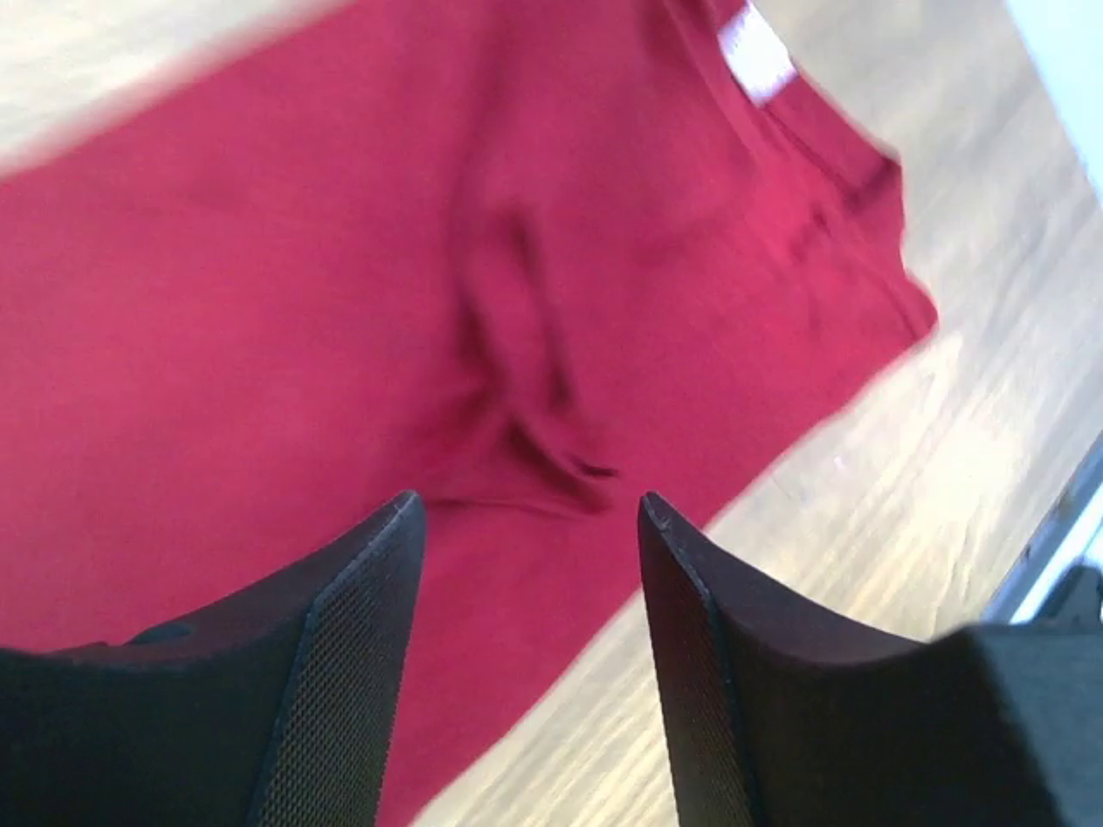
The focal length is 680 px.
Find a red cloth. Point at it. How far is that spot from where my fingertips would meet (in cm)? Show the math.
Where the fingertips would meet: at (527, 507), depth ~ 14.9 cm
Red cloth: at (492, 257), depth ~ 23.7 cm
Forward = object depth - fingertip depth = 23.7 - 14.9 = 8.8 cm
Right of the fingertips ~ -1.6 cm
Down from the fingertips ~ -7.6 cm
Distance = sqrt(forward**2 + right**2 + down**2) = sqrt(8.8**2 + (-1.6)**2 + (-7.6)**2) = 11.7 cm
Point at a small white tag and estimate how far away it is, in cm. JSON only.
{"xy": [755, 55], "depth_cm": 29.5}
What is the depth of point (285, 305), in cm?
21.1
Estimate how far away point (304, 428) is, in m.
0.21
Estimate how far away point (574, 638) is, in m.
0.25
